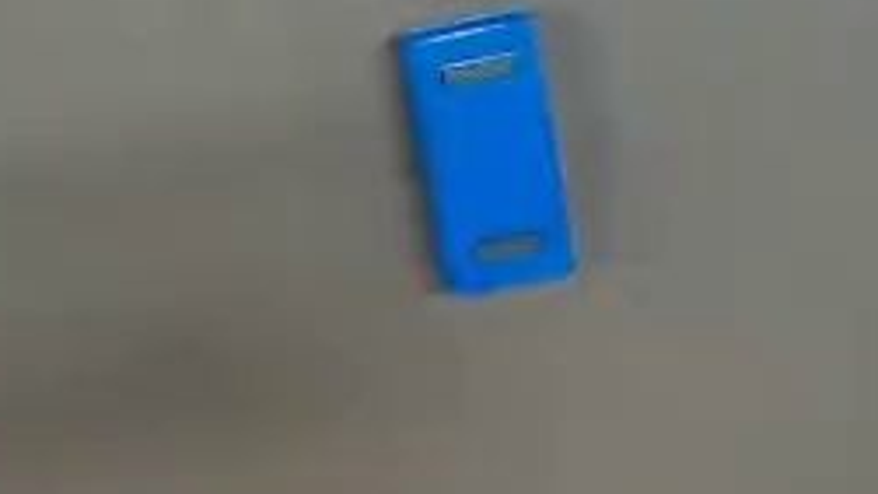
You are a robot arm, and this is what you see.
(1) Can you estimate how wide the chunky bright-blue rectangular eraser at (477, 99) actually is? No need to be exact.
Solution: Something like 6 cm.
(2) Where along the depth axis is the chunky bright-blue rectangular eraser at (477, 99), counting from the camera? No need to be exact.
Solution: Its depth is about 53 cm.
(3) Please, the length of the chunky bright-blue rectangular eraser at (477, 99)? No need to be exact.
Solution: Somewhere around 11 cm.
